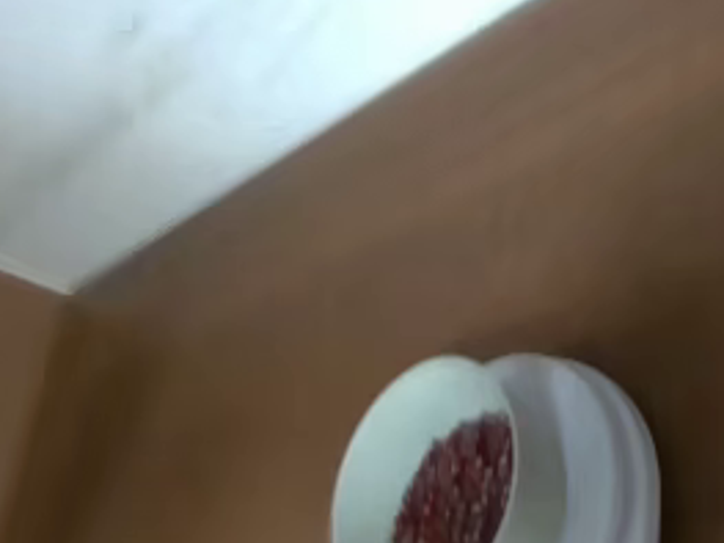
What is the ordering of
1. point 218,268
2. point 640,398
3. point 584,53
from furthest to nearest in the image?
point 218,268 > point 584,53 > point 640,398

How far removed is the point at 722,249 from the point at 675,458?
0.10 metres

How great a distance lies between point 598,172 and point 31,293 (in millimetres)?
865

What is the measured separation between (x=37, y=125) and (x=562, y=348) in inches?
23.55

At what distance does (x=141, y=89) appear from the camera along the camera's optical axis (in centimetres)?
80.6

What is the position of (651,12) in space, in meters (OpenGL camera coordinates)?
(0.174, 0.154, -0.529)

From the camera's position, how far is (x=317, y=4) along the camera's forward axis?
0.68m

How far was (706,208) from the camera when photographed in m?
0.43

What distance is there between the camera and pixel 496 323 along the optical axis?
1.719 feet

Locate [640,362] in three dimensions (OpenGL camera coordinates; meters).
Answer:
(0.139, -0.045, -0.429)

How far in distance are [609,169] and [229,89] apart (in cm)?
38.7

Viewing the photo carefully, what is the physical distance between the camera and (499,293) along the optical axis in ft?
1.75

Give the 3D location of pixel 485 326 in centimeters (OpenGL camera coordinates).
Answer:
(7.6, -3.3, -53.2)

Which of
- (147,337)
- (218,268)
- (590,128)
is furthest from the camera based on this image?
(147,337)

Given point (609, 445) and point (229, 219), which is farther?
point (229, 219)

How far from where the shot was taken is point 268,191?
84.9cm

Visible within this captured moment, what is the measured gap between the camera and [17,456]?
1.10 meters

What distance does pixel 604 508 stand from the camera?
366 mm

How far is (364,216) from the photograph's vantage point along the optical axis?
2.272 feet

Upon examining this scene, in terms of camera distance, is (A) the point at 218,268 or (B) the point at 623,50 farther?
(A) the point at 218,268

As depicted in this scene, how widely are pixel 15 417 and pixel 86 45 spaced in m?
0.53

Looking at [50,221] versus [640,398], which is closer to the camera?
[640,398]

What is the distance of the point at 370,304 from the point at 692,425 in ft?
0.96
